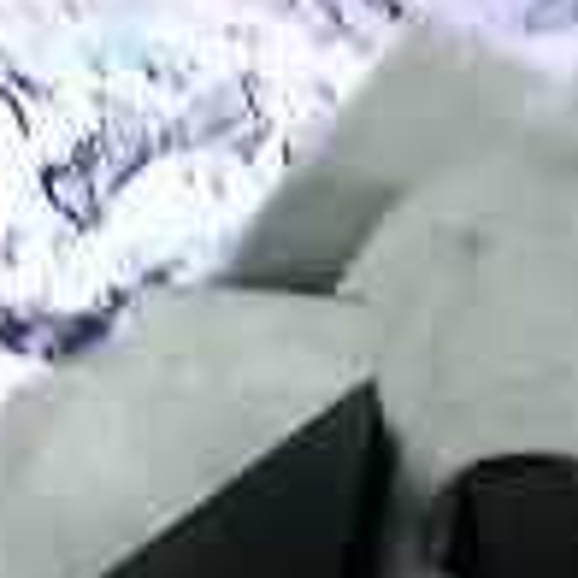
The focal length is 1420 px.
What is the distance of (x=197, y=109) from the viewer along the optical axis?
1.430ft

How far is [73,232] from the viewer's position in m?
0.42

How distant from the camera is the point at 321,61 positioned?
0.44 metres

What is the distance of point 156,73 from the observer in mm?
439

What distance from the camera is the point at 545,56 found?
0.45 m

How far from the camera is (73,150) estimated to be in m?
0.43
